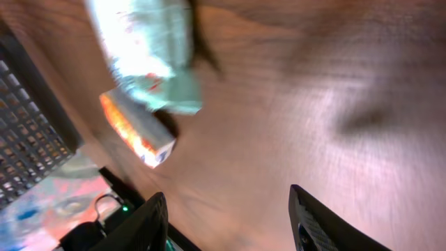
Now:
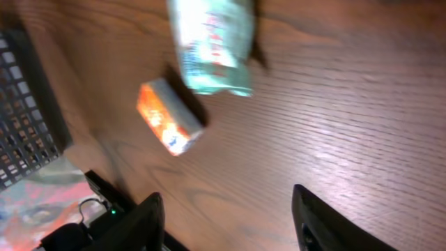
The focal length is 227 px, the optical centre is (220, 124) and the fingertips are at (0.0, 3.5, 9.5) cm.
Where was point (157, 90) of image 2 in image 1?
[115, 100]
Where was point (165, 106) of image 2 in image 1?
[126, 118]
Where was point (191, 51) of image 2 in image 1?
[117, 63]
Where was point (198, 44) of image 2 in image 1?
[122, 53]
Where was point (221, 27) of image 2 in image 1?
[139, 28]
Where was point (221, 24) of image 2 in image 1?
[139, 24]
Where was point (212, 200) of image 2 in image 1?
[203, 205]
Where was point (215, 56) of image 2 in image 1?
[146, 65]
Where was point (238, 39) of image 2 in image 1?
[168, 41]
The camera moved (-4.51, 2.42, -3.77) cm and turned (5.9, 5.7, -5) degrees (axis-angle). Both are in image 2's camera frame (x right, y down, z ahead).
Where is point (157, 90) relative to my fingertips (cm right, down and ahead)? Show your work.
In image 1: (115, 100)
Lens distortion: small
Corrected for the turn = (115, 100) rotated by (-5.9, -5.7, 5) degrees = (89, 112)
Shift in x = 89 - 157 = -68 px
Pixels from centre = 89 - 220 = -131 px
Depth = (focal length · move right - pixels from centre · move ahead) / shift = (227 · (-4.51) - (-131) · (-3.77)) / (-68) = (-1023.77 - 493.87) / (-68) = -1517.64 / (-68) = 22.3 cm
Right of the camera ≈ -6.3 cm
Down from the camera ≈ -3.4 cm
Offset = (right, down, depth) - fingertips = (-6.3, -3.4, 22.3) - (0.0, 3.5, 9.5) = (-6.3, -6.9, 12.8) cm
Is that point where the fingertips would close? no
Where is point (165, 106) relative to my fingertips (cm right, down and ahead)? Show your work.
In image 1: (126, 118)
Lens distortion: small
Corrected for the turn = (126, 118) rotated by (-5.9, -5.7, 5) degrees = (98, 132)
Shift in x = 98 - 165 = -67 px
Pixels from centre = 98 - 220 = -122 px
Depth = (focal length · move right - pixels from centre · move ahead) / shift = (227 · (-4.51) - (-122) · (-3.77)) / (-67) = (-1023.77 - 459.94) / (-67) = -1483.71 / (-67) = 22.1 cm
Right of the camera = (x - centre x) · depth / focal length = (165 - 220) · 22.1 / 227 = -5.4 cm
Down from the camera = (y - centre y) · depth / focal length = (106 - 124) · 22.1 / 227 = -1.8 cm
Offset = (right, down, depth) - fingertips = (-5.4, -1.8, 22.1) - (0.0, 3.5, 9.5) = (-5.4, -5.3, 12.6) cm
Is that point where the fingertips would close? no
